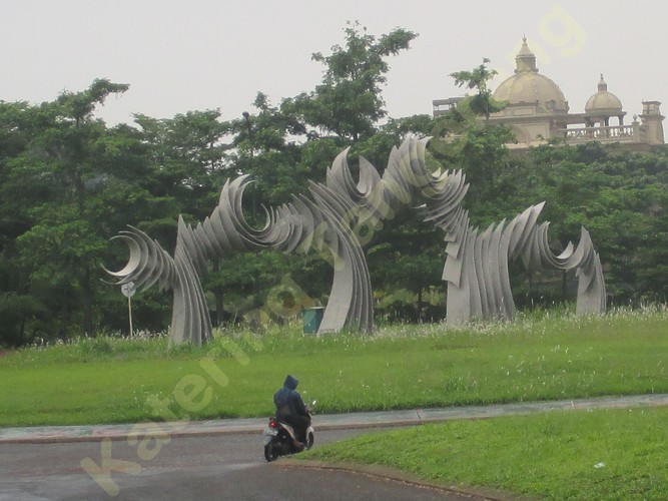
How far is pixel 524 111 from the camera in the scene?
2643 inches

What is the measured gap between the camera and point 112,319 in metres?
38.9

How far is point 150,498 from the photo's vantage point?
12.2 m

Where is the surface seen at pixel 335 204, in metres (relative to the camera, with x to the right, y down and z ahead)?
(0.02, -1.02, 27.08)

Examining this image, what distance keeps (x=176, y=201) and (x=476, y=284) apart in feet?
41.1

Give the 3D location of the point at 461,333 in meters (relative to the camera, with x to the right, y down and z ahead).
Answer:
(2.75, 1.78, 26.22)

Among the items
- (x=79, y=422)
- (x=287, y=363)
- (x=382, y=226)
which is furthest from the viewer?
(x=382, y=226)

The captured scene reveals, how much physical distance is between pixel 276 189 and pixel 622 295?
12.9 m

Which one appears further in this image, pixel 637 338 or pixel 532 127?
pixel 532 127

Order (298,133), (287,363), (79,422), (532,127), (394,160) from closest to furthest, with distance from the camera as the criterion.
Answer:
(79,422) → (287,363) → (394,160) → (298,133) → (532,127)

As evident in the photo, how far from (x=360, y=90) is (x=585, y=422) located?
28251 mm

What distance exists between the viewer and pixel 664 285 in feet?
130

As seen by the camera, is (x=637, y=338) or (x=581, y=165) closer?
(x=637, y=338)

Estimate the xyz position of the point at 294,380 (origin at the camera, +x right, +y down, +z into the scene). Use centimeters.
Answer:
(-46, 153, 1429)

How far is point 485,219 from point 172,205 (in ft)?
31.7

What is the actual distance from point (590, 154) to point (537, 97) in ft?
25.7

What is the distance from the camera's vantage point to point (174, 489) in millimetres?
12633

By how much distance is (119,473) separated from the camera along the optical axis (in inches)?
559

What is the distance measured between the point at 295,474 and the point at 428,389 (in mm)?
6690

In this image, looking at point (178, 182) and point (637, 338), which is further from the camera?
point (178, 182)

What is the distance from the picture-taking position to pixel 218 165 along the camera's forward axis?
40.5m

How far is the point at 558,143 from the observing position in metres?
53.7

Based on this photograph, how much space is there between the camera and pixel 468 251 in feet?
94.5
